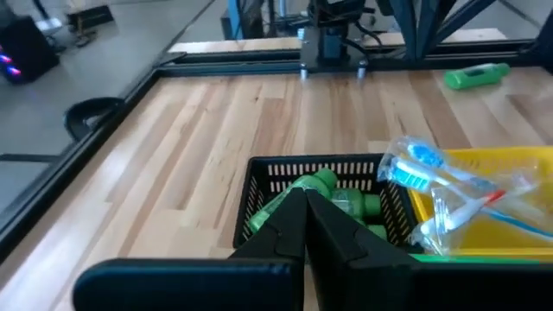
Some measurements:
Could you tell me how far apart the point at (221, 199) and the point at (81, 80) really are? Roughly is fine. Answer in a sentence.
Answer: It's about 311 cm.
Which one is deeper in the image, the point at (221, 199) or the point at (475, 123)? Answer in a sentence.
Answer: The point at (475, 123) is farther.
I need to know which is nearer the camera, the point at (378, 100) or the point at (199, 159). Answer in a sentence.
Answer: The nearer one is the point at (199, 159).
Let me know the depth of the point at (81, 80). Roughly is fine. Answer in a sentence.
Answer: The point at (81, 80) sits about 271 cm away.
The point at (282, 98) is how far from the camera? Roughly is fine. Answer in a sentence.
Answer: It's 49 cm away.
